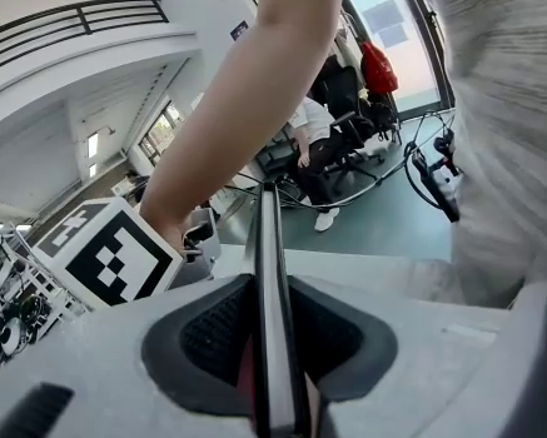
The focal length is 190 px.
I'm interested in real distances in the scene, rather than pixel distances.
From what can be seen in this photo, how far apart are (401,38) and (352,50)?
28.07 inches

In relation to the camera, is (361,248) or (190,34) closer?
(361,248)

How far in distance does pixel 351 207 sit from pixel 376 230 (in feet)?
1.141

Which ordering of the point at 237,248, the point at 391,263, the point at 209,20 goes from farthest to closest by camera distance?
the point at 209,20 → the point at 237,248 → the point at 391,263

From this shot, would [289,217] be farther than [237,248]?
Yes

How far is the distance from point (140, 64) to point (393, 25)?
3157 millimetres

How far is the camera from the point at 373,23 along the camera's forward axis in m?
1.308

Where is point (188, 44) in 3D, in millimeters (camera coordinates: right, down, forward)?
(-1276, -2541, 1883)

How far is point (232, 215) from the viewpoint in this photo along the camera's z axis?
9.339ft

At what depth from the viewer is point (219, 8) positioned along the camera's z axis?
1498 millimetres

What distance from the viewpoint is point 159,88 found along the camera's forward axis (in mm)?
2815

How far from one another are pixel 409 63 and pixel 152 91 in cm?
459.4

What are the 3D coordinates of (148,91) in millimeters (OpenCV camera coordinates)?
(-2638, -2548, 2870)

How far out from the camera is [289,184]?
87.42 inches

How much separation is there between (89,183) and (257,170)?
4815 mm

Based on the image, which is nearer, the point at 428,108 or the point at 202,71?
the point at 428,108

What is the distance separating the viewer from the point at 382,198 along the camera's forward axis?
1404 mm

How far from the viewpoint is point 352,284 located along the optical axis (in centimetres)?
34.1

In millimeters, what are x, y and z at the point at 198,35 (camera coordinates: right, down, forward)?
(-1150, -2740, 1889)

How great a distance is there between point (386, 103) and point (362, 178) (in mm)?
892

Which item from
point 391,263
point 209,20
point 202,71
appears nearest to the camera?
point 391,263

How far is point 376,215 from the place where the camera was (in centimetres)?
133.0

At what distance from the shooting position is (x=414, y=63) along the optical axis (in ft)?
4.793
